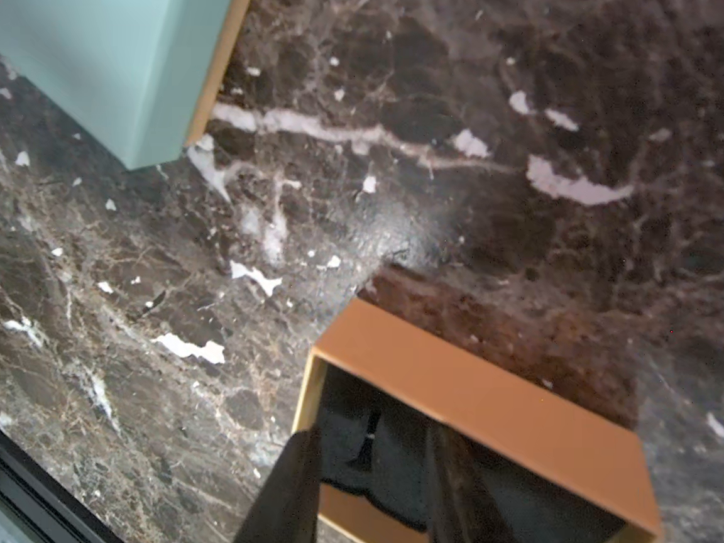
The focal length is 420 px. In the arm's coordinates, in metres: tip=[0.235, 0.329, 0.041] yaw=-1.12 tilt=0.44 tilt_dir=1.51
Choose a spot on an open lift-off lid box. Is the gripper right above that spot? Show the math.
Open lift-off lid box: at (475, 366)
Where the gripper would land: (387, 417)
Error right in the picture ≈ 0.019 m
Error up in the picture ≈ 0.012 m
Picture right, in the arm's axes = (cos(yaw), sin(yaw)) = (cos(-1.12), sin(-1.12)) = (0.436, -0.900)
Picture up, in the arm's axes = (-sin(yaw), cos(yaw)) = (0.900, 0.436)
Move = error right * picture right + error up * picture up = 0.019 * (0.436, -0.900) + 0.012 * (0.900, 0.436) = (0.019, -0.012) m
Target = tip + move = (0.235, 0.329) + (0.019, -0.012) = (0.254, 0.317) m
Distance to move = sqrt(0.019^2 + (-0.012)^2) = 0.022 m
Lined up (within 0.02 m)? 0.022 >= 0.02, so no
